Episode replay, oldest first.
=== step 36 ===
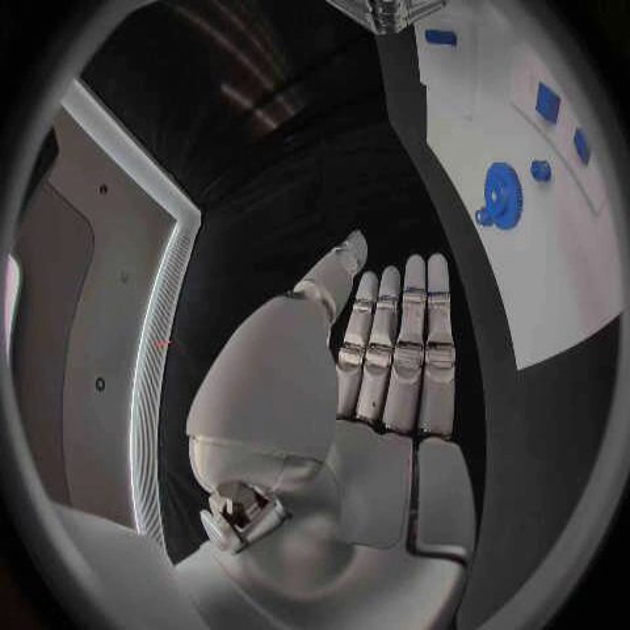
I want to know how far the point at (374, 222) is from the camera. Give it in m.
0.760

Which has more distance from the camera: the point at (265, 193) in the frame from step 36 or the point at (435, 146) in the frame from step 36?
point at (265, 193) in the frame from step 36

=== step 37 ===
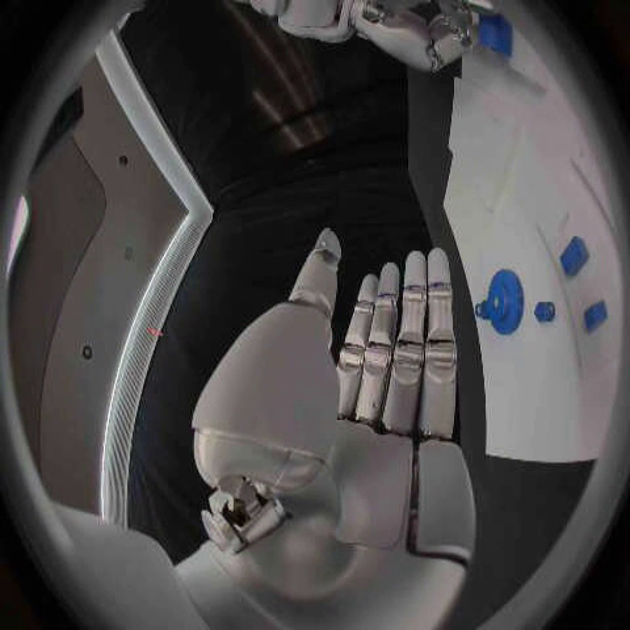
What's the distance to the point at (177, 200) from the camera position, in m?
1.175

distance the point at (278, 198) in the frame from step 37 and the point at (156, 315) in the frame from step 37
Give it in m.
1.249

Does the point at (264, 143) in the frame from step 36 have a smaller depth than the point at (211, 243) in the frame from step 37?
yes

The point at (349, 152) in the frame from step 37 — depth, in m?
1.026

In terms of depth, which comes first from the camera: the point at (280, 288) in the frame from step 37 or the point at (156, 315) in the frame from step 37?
point at (280, 288) in the frame from step 37

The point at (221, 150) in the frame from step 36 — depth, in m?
1.041

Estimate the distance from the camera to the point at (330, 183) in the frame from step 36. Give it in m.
0.913

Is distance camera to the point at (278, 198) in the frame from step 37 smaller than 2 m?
yes

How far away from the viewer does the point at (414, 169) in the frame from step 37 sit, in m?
0.478

